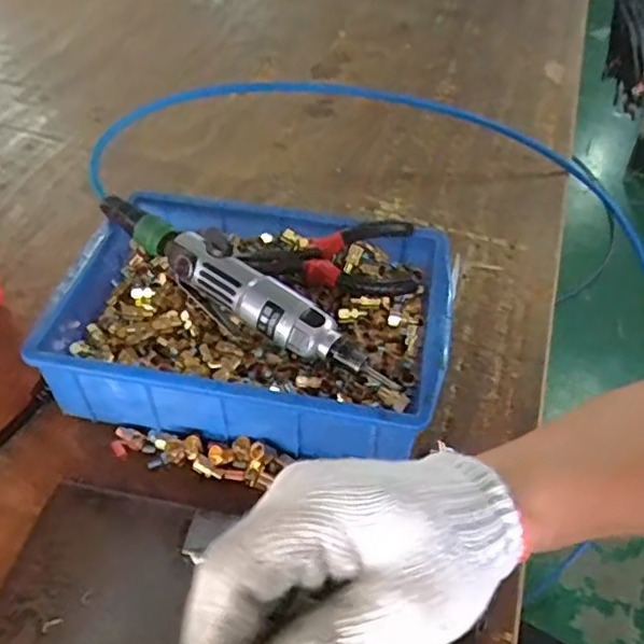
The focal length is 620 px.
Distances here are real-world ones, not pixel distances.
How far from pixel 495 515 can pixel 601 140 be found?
206.1 centimetres

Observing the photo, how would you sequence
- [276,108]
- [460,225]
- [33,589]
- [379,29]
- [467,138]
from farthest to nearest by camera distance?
[379,29], [276,108], [467,138], [460,225], [33,589]

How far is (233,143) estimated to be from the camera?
30.43 inches

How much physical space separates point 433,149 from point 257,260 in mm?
359

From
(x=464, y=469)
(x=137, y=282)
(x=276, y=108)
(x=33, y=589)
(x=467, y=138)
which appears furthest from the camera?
(x=276, y=108)

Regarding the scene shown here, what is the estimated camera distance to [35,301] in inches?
23.35

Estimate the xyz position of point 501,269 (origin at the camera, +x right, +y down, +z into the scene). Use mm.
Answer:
(182, -53, 627)

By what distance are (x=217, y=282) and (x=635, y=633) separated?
1.022 meters

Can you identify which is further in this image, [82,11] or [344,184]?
[82,11]

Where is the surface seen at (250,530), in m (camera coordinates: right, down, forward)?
(-0.025, 0.073, 0.216)

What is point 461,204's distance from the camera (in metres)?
0.709

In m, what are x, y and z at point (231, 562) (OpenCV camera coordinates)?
(-0.031, 0.081, 0.209)

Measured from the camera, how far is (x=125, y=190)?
0.710 m

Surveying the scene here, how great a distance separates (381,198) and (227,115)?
269 mm

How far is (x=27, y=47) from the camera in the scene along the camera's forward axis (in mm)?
954

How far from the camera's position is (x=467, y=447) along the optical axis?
0.489 m

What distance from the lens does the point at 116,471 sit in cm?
46.2

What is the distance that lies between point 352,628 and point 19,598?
0.890ft

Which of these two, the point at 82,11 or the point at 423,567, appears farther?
the point at 82,11

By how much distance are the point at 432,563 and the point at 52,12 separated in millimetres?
1098

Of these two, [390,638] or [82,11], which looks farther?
[82,11]

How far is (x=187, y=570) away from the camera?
0.400m

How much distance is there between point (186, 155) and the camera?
29.68 inches
